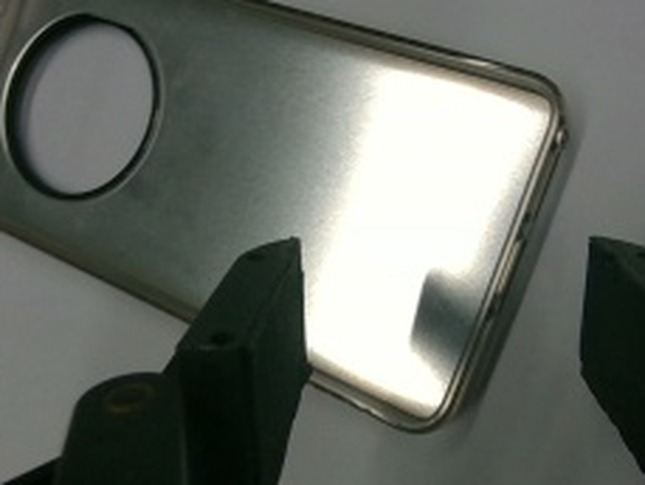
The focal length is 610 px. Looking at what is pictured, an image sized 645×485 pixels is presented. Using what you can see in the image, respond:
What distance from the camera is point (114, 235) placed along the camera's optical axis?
0.565 ft

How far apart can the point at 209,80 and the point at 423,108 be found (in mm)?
60

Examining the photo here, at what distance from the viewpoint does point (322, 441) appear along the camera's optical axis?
0.141 meters

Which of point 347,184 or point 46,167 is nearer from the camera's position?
point 347,184

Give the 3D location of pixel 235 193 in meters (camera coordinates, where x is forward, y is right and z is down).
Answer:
(0.159, -0.022, -0.013)

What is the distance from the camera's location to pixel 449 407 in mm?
128

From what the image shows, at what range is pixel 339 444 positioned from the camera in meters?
0.139

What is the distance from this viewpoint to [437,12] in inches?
5.55

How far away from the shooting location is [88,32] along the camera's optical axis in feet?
0.616

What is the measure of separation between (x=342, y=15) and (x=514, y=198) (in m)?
0.064

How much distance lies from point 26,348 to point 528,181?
5.76 inches

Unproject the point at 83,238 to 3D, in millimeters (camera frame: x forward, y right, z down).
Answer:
(177, -65, -1)

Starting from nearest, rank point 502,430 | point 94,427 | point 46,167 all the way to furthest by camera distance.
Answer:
point 94,427 → point 502,430 → point 46,167

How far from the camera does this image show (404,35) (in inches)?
5.68

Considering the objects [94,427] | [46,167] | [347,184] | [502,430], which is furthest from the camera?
[46,167]

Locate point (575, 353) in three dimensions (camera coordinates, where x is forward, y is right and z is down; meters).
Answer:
(0.119, 0.052, 0.023)

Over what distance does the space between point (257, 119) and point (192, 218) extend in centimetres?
3.1

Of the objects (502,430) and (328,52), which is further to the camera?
(328,52)

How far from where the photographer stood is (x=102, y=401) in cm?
6.9

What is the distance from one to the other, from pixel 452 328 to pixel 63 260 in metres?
0.112

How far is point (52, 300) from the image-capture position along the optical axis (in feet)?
0.596

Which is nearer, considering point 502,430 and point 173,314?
point 502,430

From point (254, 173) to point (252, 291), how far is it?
7.6cm
